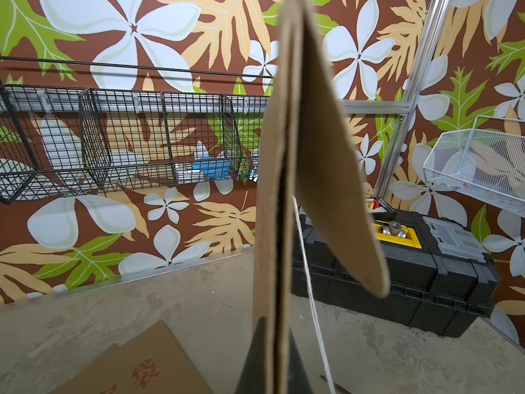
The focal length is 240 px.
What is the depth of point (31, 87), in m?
0.363
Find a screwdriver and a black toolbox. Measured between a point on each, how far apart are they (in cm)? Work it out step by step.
Screwdriver: at (339, 387), depth ≈ 41.6 cm
Black toolbox: at (444, 285), depth ≈ 45.5 cm
Offset in the image plane ≈ 26.5 cm
Depth offset = 45.5 - 41.6 = 3.9 cm
Distance = sqrt(offset in the image plane^2 + depth offset^2) = sqrt(26.5^2 + 3.9^2) = 26.8 cm
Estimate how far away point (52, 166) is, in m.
0.439
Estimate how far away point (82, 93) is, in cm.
38.9
